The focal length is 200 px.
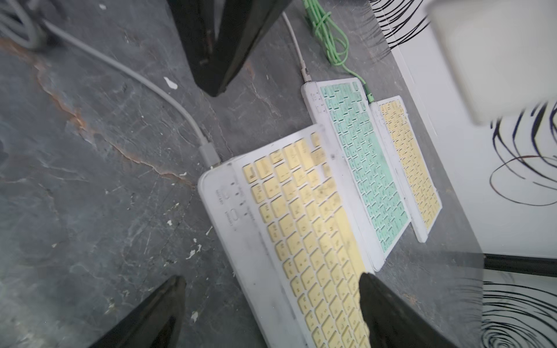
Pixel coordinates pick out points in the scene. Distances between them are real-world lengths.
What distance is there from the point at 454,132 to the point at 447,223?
8.59 inches

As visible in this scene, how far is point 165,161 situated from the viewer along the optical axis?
0.146 metres

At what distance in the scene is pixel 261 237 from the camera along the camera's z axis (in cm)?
17.0

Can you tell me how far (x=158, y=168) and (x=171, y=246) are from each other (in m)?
0.053

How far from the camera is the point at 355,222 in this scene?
0.247m

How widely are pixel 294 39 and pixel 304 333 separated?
309mm

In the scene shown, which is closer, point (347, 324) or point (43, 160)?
point (43, 160)

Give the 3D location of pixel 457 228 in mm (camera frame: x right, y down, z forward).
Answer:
(437, 121, 460)

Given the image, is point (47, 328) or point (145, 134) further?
point (145, 134)

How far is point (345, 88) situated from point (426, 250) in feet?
0.995

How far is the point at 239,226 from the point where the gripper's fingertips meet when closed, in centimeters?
7.2

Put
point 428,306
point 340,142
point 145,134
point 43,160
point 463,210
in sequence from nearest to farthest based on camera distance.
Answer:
point 43,160
point 145,134
point 340,142
point 428,306
point 463,210

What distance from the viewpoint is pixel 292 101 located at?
0.775ft

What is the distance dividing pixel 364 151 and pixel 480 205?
483 millimetres

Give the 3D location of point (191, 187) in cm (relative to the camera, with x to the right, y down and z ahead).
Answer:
(-6.3, 1.0, 15.2)

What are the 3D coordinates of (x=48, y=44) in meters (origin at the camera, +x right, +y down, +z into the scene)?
(-0.141, -0.076, 0.122)

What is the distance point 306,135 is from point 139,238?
0.181 meters

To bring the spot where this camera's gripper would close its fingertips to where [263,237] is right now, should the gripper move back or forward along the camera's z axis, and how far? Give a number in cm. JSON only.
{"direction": "forward", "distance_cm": 7.5}

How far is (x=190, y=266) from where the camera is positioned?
14.1cm

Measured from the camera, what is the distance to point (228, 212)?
15.7cm

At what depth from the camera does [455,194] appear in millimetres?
504

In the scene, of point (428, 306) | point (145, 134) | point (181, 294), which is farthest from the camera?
point (428, 306)

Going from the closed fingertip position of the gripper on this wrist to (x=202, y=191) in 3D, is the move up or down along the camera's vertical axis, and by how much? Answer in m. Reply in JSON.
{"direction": "up", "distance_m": 0.038}

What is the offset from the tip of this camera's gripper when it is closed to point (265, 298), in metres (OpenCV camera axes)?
(-0.007, 0.046, 0.067)

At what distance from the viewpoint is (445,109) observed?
480mm

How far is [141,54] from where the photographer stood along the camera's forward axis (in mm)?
152

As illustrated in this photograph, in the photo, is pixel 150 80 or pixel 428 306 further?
pixel 428 306
